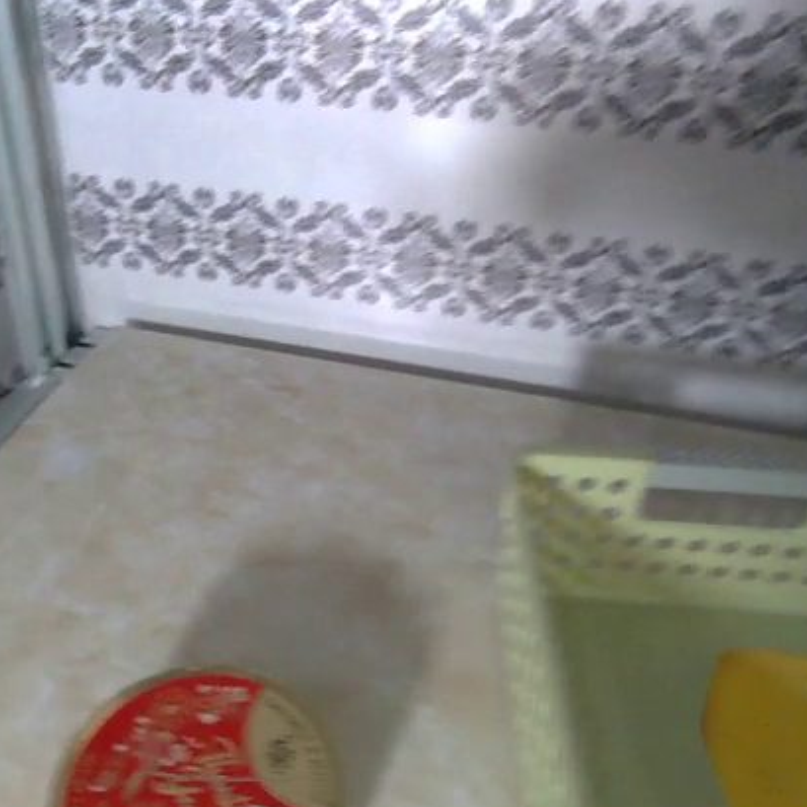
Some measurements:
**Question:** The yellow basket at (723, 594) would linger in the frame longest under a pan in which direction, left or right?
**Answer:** right

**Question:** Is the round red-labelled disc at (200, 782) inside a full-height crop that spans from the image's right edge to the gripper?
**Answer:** no

